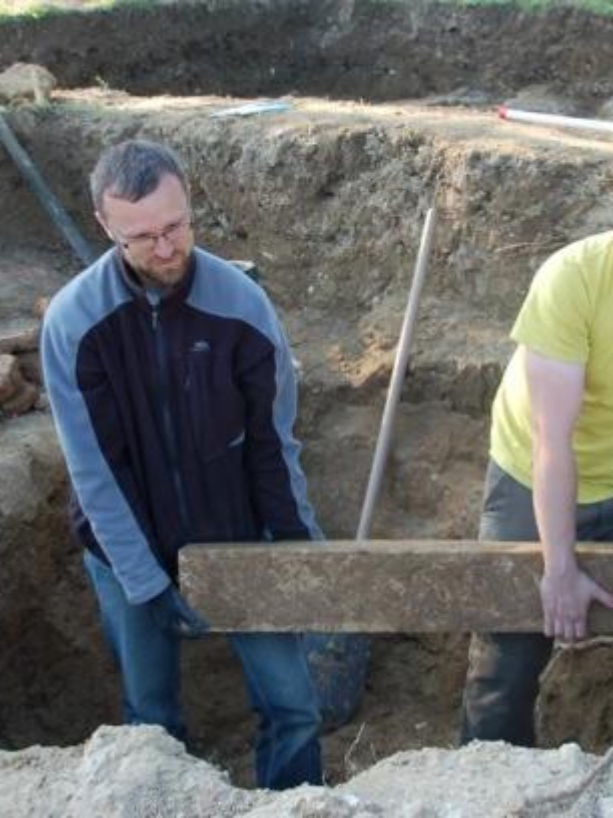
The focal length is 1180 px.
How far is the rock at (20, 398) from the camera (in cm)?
490.2
